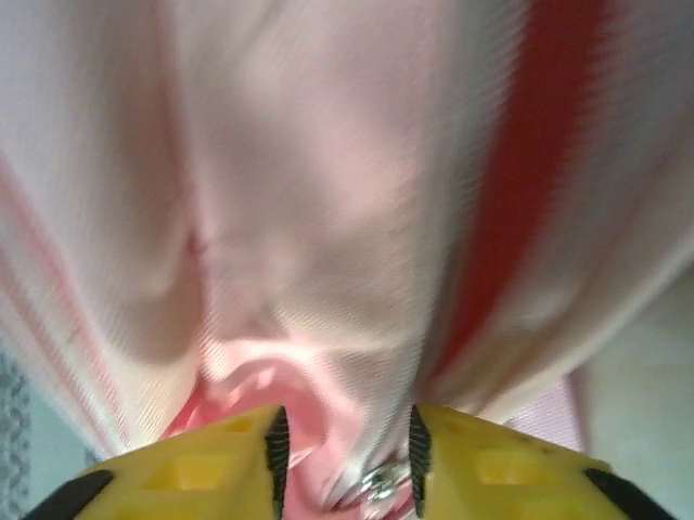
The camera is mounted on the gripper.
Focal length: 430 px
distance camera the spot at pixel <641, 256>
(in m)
About 0.085 m.
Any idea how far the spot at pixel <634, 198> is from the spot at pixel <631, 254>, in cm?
About 1.2 cm.
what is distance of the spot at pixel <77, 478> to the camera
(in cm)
I'd estimate 6.3 cm.
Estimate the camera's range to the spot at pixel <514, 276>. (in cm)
Estimated at 8.3 cm.
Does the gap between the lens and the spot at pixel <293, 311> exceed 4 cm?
yes
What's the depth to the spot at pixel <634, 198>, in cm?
7.9 cm.
